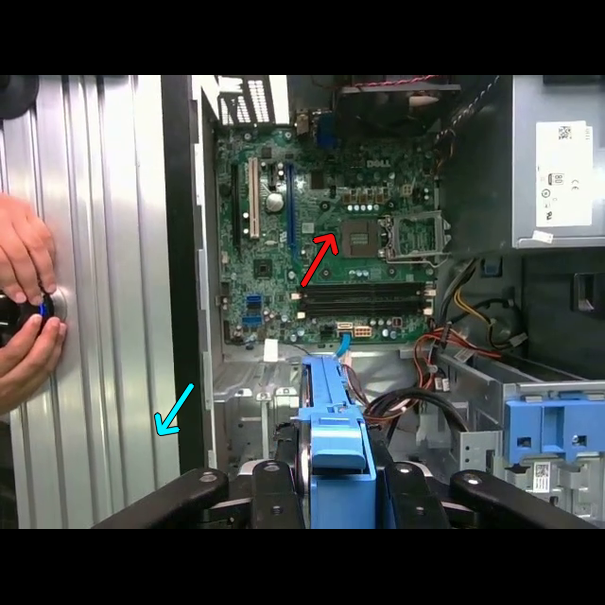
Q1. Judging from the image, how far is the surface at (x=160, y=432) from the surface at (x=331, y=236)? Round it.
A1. Roughly 0.31 metres in a straight line.

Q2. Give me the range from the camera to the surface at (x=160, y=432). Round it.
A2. Maybe 0.45 metres.

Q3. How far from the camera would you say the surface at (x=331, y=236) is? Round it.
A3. Roughly 0.42 metres.

